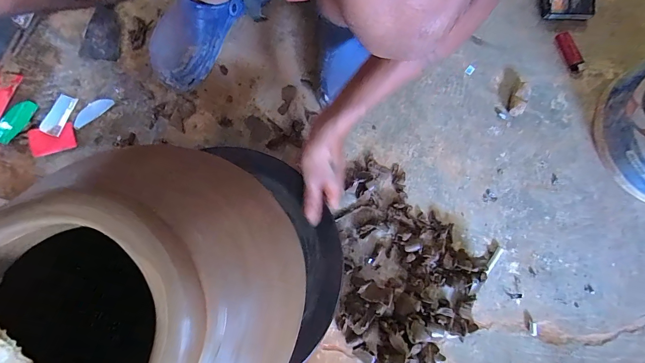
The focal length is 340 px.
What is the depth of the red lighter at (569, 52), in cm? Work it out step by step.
Opposite edges: (559, 32), (579, 71)
True span ≈ 8.2 cm
Span in pixels = √((579 - 559)² + (71 - 32)²) = 44 px
Distance from the camera = focal length · true span / span in pixels = 340 · 8.2 / 44 = 63.4 cm
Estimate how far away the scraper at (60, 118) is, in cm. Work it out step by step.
Opposite edges: (68, 95), (47, 134)
True span ≈ 7.7 cm
Span in pixels = √((68 - 47)² + (134 - 95)²) = 44 px
Distance from the camera = focal length · true span / span in pixels = 340 · 7.7 / 44 = 59.5 cm
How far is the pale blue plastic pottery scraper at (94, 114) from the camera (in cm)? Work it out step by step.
Opposite edges: (73, 126), (113, 100)
True span ≈ 8.5 cm
Span in pixels = √((113 - 73)² + (126 - 100)²) = 48 px
Distance from the camera = focal length · true span / span in pixels = 340 · 8.5 / 48 = 60.2 cm
